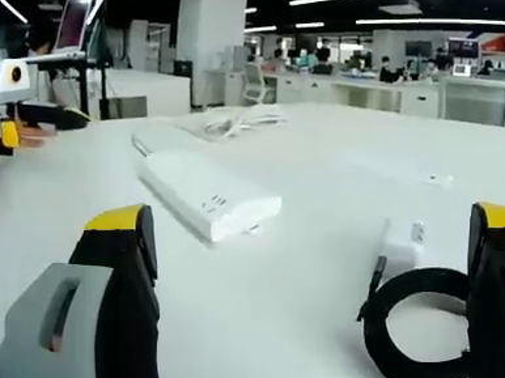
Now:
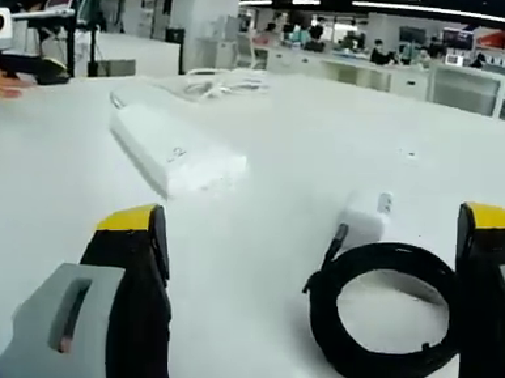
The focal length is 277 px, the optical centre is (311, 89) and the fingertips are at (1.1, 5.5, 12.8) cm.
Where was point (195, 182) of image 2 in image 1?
[236, 227]
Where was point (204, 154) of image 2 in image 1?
[241, 199]
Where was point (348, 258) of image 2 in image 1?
[390, 286]
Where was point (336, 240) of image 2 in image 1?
[377, 271]
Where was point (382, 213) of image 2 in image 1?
[416, 242]
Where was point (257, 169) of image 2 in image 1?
[290, 208]
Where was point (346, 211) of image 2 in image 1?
[382, 244]
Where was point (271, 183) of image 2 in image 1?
[306, 221]
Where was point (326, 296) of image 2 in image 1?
[376, 320]
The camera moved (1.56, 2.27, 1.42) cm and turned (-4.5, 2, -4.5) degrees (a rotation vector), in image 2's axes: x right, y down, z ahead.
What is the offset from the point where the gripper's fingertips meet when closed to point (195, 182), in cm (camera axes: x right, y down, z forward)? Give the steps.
Same point in image 1: (236, 227)
Lens distortion: noticeable, but triangulation still works here
With the camera's turn undone = (236, 227) rotated by (4.5, -2, 4.5) degrees = (219, 196)
Parallax in x = 219 - 195 = 24 px
Pixels from centre = 219 - 311 = -92 px
Depth = (focal length * move right - pixels from centre * move ahead) / parallax = (277 * 1.56 - (-92) * 1.42) / 24 = (432.12 - (-130.64)) / 24 = 562.76 / 24 = 23.4 cm
Right of the camera ≈ -10.9 cm
Down from the camera ≈ 8.8 cm
From the fingertips = (right, down, depth) - fingertips = (-10.9, 8.8, 23.4) - (1.1, 5.5, 12.8) = (-12.0, 3.3, 10.6) cm
Between the fingers? no
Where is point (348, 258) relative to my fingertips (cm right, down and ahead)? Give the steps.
Same point in image 1: (390, 286)
Lens distortion: too large to triangulate
Depth ≈ 13.4 cm
Right of the camera ≈ 2.1 cm
Down from the camera ≈ 9.5 cm
From the fingertips = (right, down, depth) - fingertips = (2.1, 9.5, 13.4) - (1.1, 5.5, 12.8) = (1.0, 4.0, 0.6) cm
Between the fingers? no
